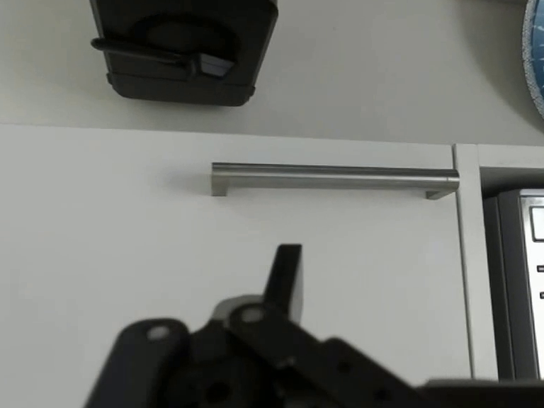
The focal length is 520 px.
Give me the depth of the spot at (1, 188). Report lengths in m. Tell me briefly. Measured from the camera, the spot at (1, 188) is 0.363 metres away.
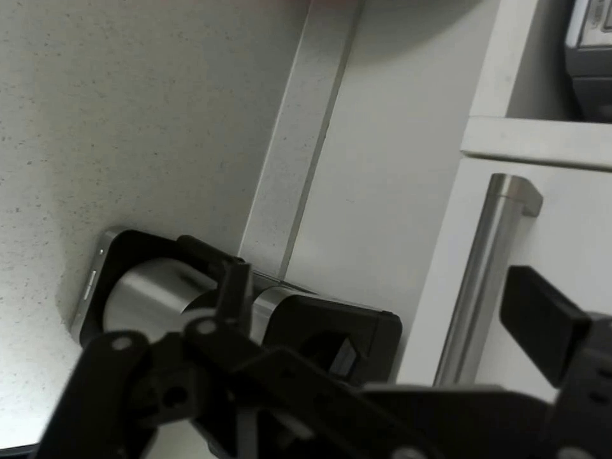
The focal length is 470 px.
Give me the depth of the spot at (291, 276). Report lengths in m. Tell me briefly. Measured from the camera, the spot at (291, 276) is 0.764 metres away.
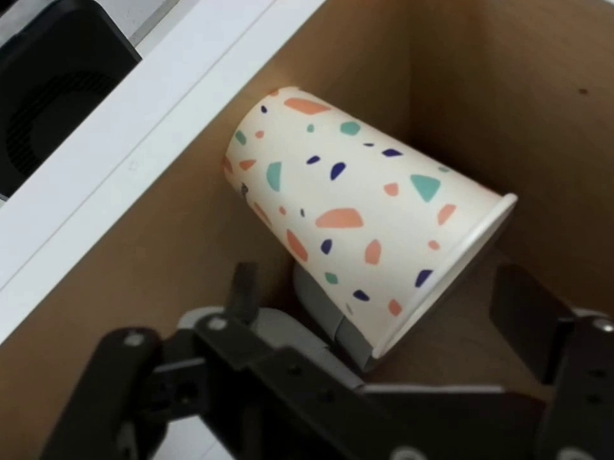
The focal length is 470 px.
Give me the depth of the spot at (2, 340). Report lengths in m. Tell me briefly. Measured from the camera, the spot at (2, 340) is 0.189 metres away.
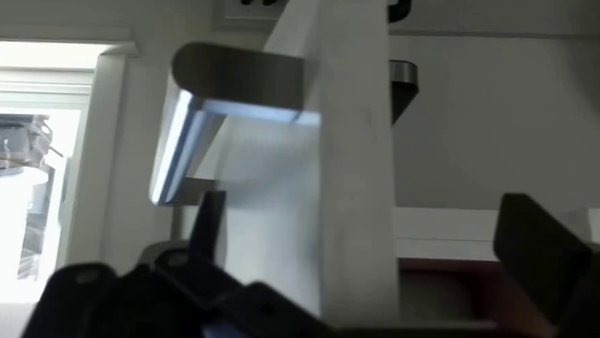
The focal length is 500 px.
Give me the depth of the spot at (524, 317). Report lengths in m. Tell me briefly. Measured from the camera, the spot at (524, 317) is 0.572 metres away.
